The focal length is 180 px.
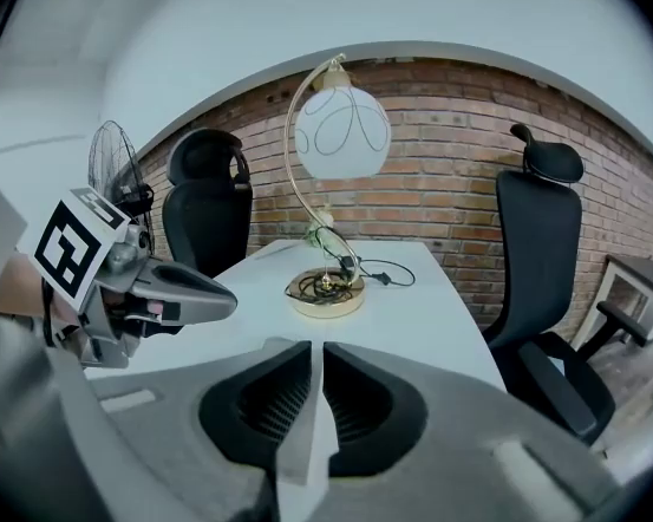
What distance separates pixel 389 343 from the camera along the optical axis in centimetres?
23.5

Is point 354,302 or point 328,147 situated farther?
point 354,302

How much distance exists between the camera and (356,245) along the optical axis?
61.7 centimetres

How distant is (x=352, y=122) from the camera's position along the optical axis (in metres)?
0.16

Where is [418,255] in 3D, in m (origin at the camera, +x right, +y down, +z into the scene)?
(0.275, -0.015, 0.500)

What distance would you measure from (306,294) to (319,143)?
23.7 centimetres

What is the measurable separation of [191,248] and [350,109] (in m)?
0.42

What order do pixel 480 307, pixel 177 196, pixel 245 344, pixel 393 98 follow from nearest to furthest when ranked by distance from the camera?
pixel 245 344
pixel 177 196
pixel 393 98
pixel 480 307

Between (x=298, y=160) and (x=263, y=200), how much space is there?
241mm

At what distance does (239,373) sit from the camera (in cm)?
6.0

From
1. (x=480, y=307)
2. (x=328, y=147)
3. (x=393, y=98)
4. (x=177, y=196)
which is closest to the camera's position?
(x=328, y=147)

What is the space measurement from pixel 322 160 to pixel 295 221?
0.59 metres

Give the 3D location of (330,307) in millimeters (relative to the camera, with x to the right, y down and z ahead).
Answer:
(6, 75, 283)

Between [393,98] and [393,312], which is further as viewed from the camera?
[393,98]

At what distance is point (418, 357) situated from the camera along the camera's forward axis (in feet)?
0.68

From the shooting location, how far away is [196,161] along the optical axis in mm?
376

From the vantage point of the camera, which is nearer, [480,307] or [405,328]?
[405,328]

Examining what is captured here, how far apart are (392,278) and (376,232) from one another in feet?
1.06

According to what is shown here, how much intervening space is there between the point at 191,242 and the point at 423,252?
639 millimetres

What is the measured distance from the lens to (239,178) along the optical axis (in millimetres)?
473

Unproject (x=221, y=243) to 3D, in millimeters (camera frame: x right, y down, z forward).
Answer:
(-333, -53, 513)

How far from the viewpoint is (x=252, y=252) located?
887mm

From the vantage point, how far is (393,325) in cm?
26.7
